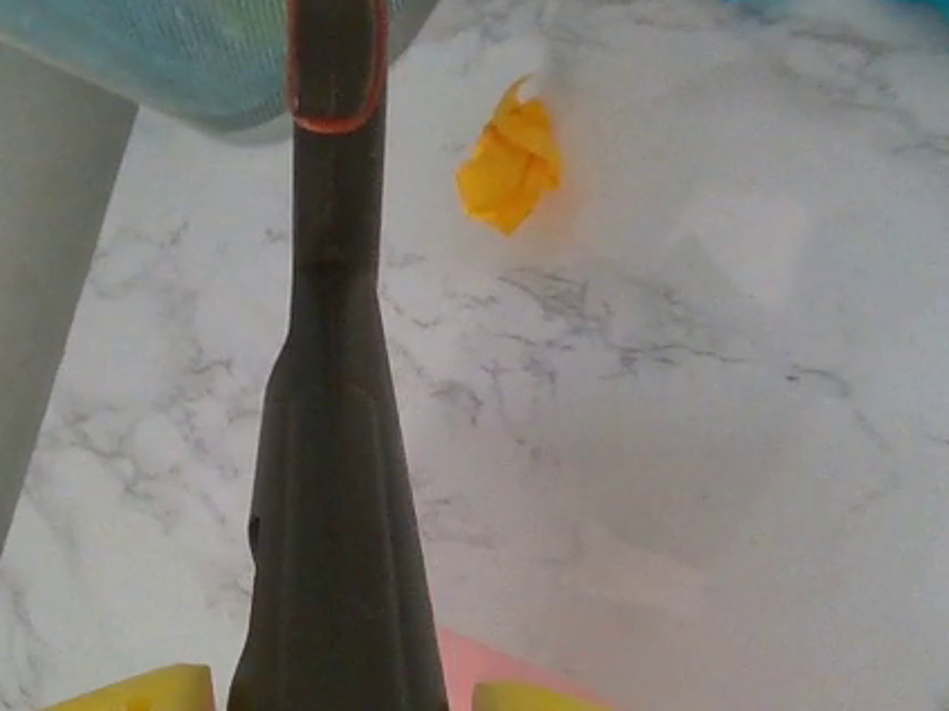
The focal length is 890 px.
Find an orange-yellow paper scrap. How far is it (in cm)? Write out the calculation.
Pixel: (512, 169)
Edge pixels: (482, 221), (547, 113)
Span in the image = √((547 - 482)² + (221 - 113)²) = 126 px
Real span ≈ 5.1 cm
Distance from the camera = focal length · real span / span in the image = 890 · 5.1 / 126 = 36.0 cm
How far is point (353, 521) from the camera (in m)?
0.099
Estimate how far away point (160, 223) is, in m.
0.501
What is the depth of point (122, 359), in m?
0.497
